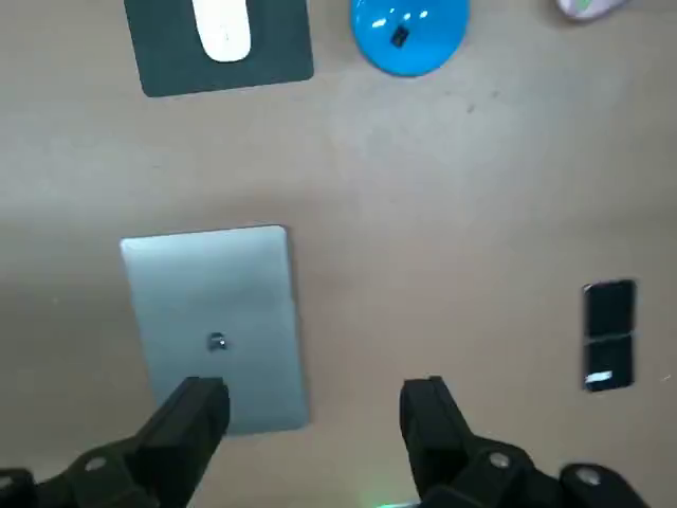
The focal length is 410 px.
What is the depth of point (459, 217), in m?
0.543
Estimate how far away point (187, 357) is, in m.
0.560
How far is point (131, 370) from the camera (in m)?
0.572
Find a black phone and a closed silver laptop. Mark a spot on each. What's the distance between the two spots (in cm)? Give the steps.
Black phone: pixel (608, 334), depth ≈ 59.0 cm
Closed silver laptop: pixel (215, 323), depth ≈ 55.0 cm
Difference in the image plane ≈ 55.9 cm
Depth difference = 59.0 − 55.0 = 4.0 cm
Straight-line distance = √(difference in the image plane² + depth difference²) = √(55.9² + 4.0²) = 56.0 cm
